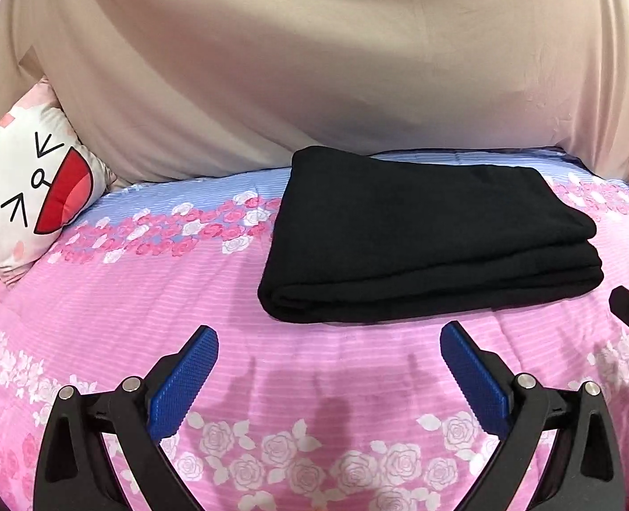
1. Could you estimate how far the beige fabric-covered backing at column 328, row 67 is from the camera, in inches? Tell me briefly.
Roughly 10 inches.
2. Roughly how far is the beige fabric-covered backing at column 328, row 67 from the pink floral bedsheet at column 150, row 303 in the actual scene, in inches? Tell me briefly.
Best guess: 13 inches.
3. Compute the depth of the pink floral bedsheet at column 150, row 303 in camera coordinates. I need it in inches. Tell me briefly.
It's about 9 inches away.
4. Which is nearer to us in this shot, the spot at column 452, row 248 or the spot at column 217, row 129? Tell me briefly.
The spot at column 452, row 248, it seems.
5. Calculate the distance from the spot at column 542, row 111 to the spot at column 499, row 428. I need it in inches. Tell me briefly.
Looks like 18 inches.
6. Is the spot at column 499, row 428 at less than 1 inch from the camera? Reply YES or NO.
NO
